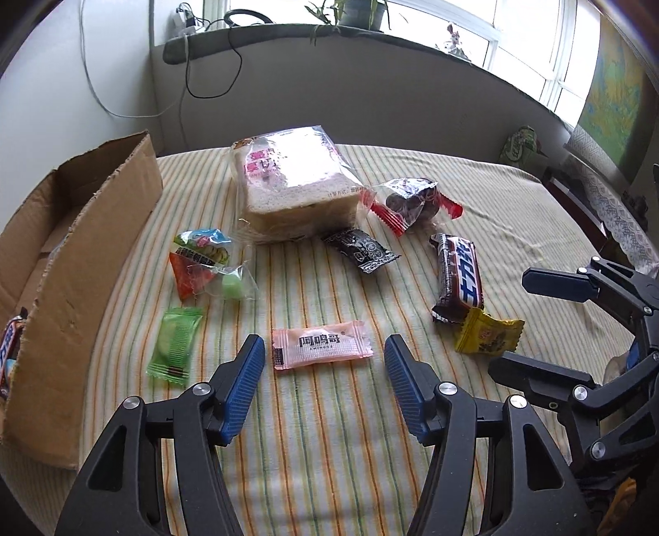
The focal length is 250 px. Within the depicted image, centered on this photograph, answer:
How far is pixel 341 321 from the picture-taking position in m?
0.139

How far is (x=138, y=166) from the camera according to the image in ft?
0.472

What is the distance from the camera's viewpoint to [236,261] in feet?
0.522

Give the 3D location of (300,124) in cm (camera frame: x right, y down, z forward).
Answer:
(-6.4, -39.3, 58.3)

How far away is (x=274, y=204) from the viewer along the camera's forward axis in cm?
15.2

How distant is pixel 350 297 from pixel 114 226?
6.54 inches

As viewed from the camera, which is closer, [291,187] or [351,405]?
[351,405]

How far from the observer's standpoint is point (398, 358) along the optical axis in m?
0.098

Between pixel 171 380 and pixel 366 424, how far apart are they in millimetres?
97

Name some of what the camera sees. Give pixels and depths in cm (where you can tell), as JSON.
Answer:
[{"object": "cardboard box", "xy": [82, 243]}, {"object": "pink candy packet", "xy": [322, 345], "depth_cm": 12.3}, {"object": "chair", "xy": [584, 205]}, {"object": "bagged bread loaf", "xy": [288, 185], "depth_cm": 16.1}, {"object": "red-wrapped cake", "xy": [409, 202], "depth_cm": 17.5}, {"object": "striped tablecloth", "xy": [312, 445], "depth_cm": 9.4}]

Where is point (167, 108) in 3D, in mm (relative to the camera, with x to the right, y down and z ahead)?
(-412, -433, 462)

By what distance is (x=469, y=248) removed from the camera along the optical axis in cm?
16.1

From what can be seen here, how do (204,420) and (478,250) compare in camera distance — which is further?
(478,250)

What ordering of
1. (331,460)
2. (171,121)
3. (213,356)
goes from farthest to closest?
(171,121) > (213,356) > (331,460)

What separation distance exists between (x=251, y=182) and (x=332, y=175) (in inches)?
2.19

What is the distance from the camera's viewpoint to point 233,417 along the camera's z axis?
71 millimetres

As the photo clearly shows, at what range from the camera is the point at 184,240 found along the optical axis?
0.143 m

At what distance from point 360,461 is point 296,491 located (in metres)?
0.032
